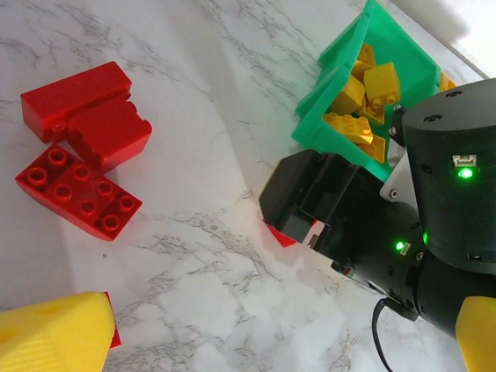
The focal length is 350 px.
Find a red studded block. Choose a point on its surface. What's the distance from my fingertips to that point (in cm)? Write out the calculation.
Where the fingertips would meet: at (283, 311), depth ≈ 9.5 cm
Red studded block: at (57, 179), depth ≈ 20.4 cm
Forward = object depth - fingertip depth = 20.4 - 9.5 = 10.9 cm
Right of the fingertips ≈ -13.4 cm
Down from the fingertips ≈ -4.4 cm
Straight-line distance = √(forward² + right² + down²) = √(10.9² + (-13.4)² + (-4.4)²) = 17.8 cm
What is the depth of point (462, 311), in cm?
9.5
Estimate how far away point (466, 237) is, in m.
0.13
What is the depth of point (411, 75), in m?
0.40
